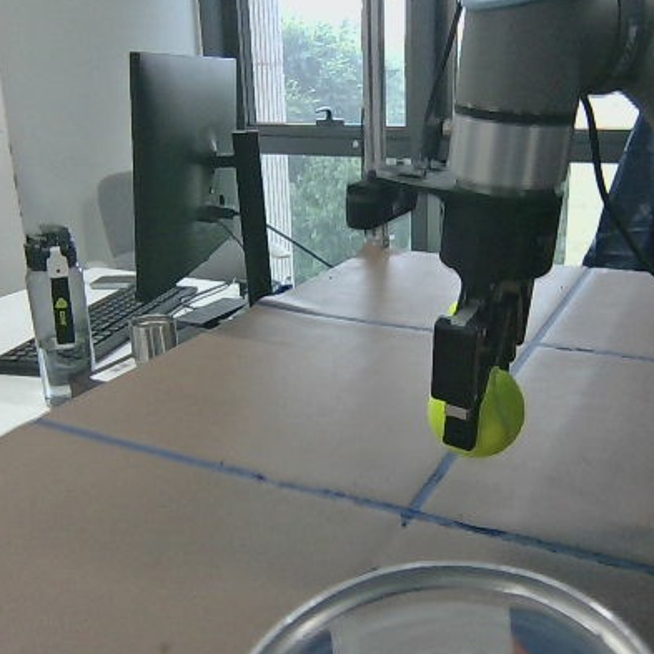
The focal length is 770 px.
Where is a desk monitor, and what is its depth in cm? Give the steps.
Location: (180, 92)
Opposite edges: (182, 55), (185, 276)
Span in pixels = √((185 − 182)² + (276 − 55)²) = 221 px
True span ≈ 31.3 cm
Distance = focal length × true span / span in pixels = 770 × 31.3 / 221 = 109.1 cm
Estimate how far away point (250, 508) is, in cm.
60.7
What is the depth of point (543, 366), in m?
0.888
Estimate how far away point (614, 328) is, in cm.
101.2
